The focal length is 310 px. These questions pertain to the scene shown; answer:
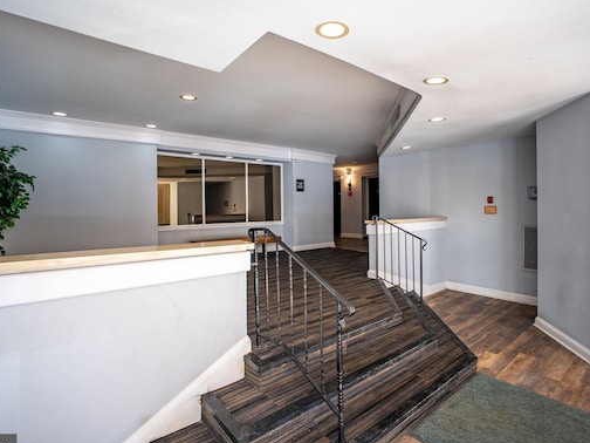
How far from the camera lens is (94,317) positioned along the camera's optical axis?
1910mm

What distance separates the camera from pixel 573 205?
3.09 m

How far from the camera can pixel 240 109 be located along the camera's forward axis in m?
4.18

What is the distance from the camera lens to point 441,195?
548cm

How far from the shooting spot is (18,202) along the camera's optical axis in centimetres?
341

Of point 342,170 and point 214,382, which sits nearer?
point 214,382

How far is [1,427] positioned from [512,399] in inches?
137

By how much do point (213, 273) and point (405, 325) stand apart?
243 centimetres

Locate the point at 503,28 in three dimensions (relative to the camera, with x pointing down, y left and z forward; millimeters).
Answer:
(-1116, -1212, 1684)

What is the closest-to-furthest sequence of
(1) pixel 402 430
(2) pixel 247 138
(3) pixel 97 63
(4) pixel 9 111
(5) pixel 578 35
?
(5) pixel 578 35, (1) pixel 402 430, (3) pixel 97 63, (4) pixel 9 111, (2) pixel 247 138

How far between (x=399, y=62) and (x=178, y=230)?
17.0ft

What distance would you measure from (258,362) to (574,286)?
3322mm

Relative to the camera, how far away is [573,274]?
3.14 meters

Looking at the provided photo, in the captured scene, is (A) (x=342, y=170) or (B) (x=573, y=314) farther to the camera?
(A) (x=342, y=170)

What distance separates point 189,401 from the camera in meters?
2.24

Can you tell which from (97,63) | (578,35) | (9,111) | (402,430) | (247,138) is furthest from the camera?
(247,138)

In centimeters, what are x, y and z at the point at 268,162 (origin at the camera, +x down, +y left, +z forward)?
(-142, 61, 731)

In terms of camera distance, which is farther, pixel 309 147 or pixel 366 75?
pixel 309 147

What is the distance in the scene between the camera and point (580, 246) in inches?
119

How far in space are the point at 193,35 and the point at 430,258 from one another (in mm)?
4759

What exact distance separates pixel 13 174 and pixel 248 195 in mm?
4139

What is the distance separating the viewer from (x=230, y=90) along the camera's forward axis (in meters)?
3.46

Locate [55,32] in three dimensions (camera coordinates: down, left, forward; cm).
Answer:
(-137, 173, 228)
